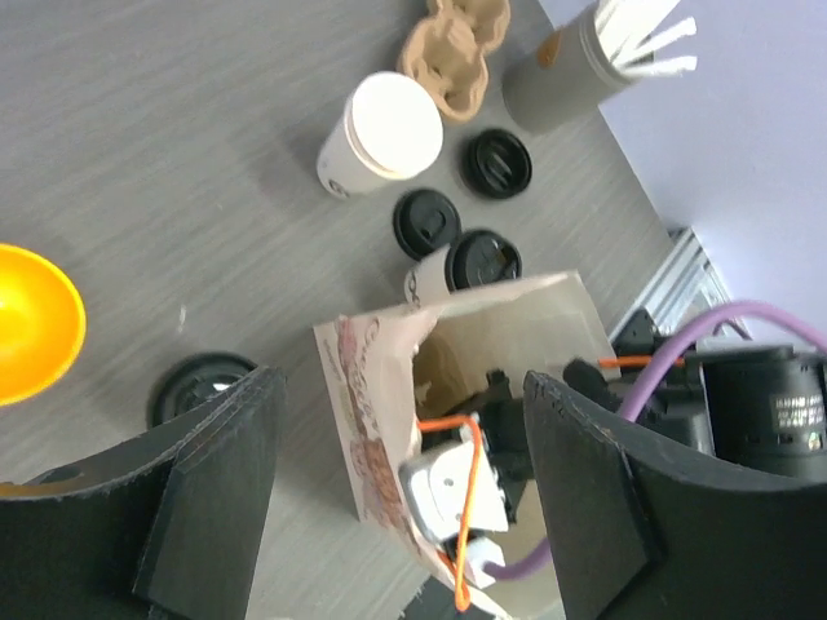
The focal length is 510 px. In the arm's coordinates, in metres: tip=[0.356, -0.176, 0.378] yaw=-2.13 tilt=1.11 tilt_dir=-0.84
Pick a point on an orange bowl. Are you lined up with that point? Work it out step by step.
Orange bowl: at (41, 304)
Where the gripper would land if lowered straight down: (214, 387)
Gap right in the image ≈ -0.132 m
Gap up in the image ≈ 0.060 m
Image right, in the arm's axes = (cos(yaw), sin(yaw)) = (cos(-2.13), sin(-2.13)) = (-0.531, -0.848)
Image up, in the arm's axes = (-sin(yaw), cos(yaw)) = (0.848, -0.531)
Move = gap right × image right + gap up × image up = -0.132 × (-0.531, -0.848) + 0.060 × (0.848, -0.531) = (0.121, 0.080) m
Goal = tip + move = (0.356, -0.176) + (0.121, 0.080) = (0.477, -0.096) m
Distance to move = √(0.121² + 0.080²) = 0.145 m
Lined up (within 0.02 m)? 0.145 ≥ 0.02, so no
